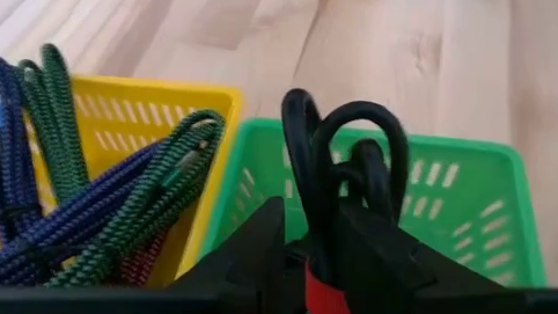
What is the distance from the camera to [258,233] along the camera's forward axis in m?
0.080

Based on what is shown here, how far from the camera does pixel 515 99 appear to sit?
8.91 inches

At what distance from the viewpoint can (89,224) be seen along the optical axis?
141 mm

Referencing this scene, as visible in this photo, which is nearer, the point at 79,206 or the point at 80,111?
the point at 79,206

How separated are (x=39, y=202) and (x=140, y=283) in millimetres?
58

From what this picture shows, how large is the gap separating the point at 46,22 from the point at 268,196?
0.258 meters

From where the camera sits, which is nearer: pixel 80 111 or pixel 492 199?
pixel 492 199

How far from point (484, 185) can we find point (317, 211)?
0.297 ft

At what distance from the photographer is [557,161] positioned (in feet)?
0.664

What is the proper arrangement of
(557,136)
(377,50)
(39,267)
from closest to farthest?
(39,267) < (557,136) < (377,50)

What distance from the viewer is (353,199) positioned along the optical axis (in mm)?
103

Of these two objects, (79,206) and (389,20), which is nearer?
(79,206)

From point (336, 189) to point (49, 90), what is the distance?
0.136m

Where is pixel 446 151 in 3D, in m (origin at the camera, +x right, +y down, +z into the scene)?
(0.066, -0.002, 0.148)

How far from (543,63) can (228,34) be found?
21.4cm

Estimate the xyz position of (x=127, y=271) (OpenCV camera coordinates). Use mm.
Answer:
(-55, 42, 137)

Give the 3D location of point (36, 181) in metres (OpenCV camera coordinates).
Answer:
(-0.103, 0.010, 0.158)

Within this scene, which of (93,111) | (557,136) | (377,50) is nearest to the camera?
(93,111)

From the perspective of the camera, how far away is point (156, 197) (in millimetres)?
145

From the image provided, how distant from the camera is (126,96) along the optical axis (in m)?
0.179

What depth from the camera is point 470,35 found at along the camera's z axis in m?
0.258

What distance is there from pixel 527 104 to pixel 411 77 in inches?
2.72

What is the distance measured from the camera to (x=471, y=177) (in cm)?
15.3
